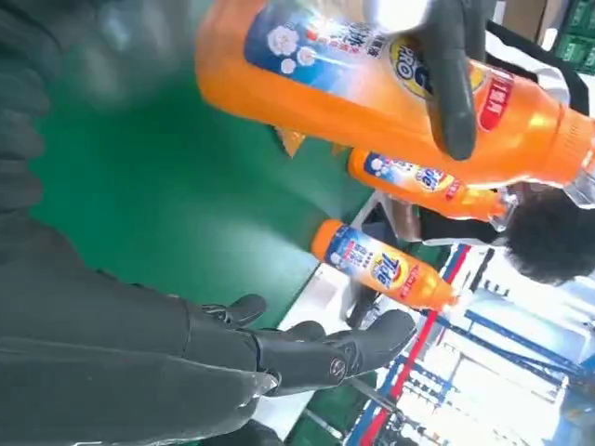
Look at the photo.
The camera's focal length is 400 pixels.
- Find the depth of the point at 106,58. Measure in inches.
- Somewhere near 12 inches.
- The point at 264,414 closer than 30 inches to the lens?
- no
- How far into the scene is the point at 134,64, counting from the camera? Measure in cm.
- I'd say 33 centimeters.
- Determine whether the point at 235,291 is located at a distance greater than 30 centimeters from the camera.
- yes
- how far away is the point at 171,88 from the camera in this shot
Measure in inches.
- Roughly 14 inches.
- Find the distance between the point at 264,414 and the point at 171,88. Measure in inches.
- I'd say 33 inches.
